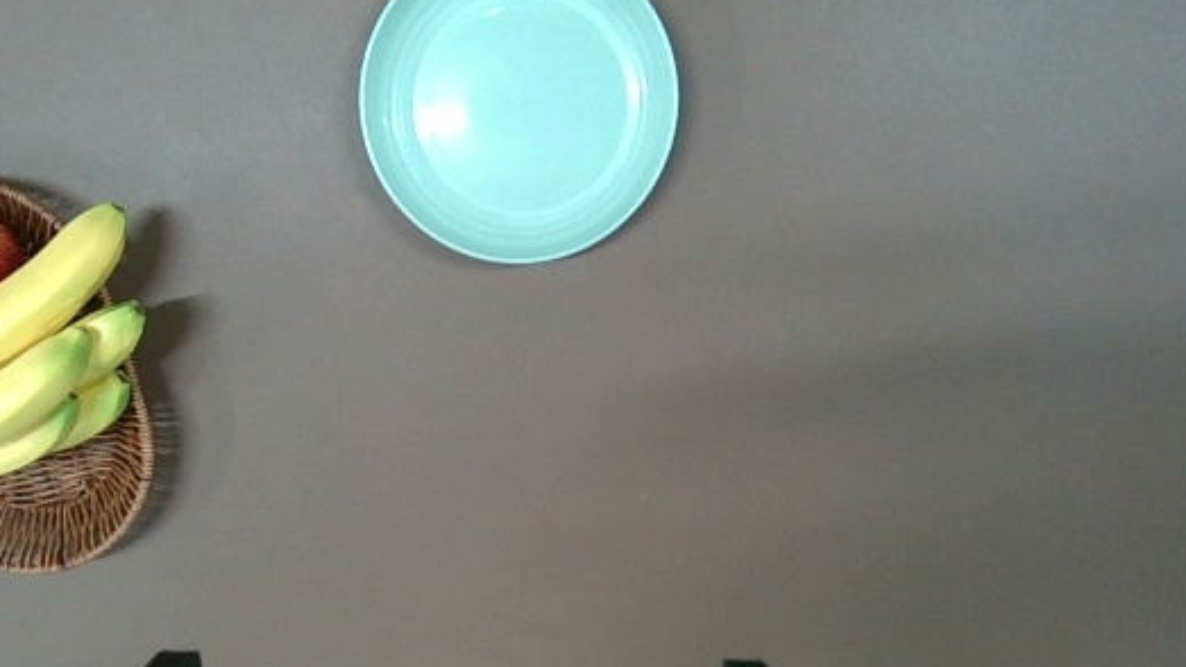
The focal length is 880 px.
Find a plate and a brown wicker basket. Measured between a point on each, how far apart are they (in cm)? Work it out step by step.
Plate: pixel (518, 82), depth: about 56.2 cm
Brown wicker basket: pixel (48, 516), depth: about 63.6 cm
Offset across the image: about 44.8 cm
Depth offset = 63.6 - 56.2 = 7.4 cm
Total distance = sqrt(offset across the image^2 + depth offset^2) = sqrt(44.8^2 + 7.4^2) = 45.4 cm
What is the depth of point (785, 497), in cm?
62.4
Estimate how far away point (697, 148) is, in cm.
57.2
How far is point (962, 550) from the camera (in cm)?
62.8
